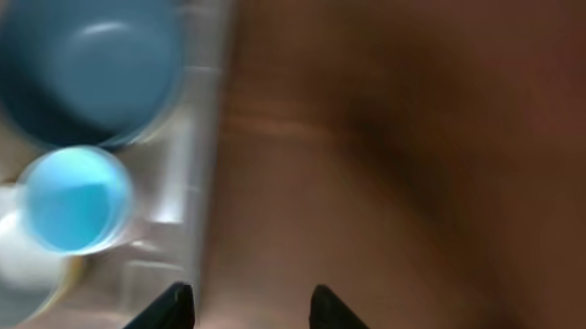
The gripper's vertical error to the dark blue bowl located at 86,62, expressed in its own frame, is 2 in up.
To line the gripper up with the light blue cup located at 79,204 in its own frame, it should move 5 in left and 2 in down.
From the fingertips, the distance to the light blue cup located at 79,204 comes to 8 in.
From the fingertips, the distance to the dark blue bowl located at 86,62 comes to 13 in.
